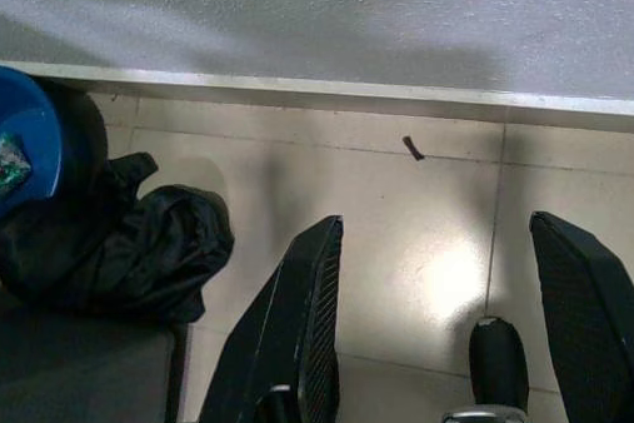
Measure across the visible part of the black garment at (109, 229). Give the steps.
Physical size ≈ 22.7 cm
Opposite edges: (100, 313), (117, 159)
Size in the image = √((117 - 100)² + (313 - 159)²) = 155 px
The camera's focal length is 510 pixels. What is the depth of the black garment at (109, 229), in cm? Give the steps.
Distance from the camera = focal length · physical size / size in the image = 510 · 22.7 / 155 = 74.7 cm
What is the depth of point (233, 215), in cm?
75.5
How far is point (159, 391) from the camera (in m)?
0.67
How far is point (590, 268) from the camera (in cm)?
8.4
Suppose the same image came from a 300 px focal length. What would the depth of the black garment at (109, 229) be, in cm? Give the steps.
Distance from the camera = focal length · physical size / size in the image = 300 · 22.7 / 155 = 43.9 cm
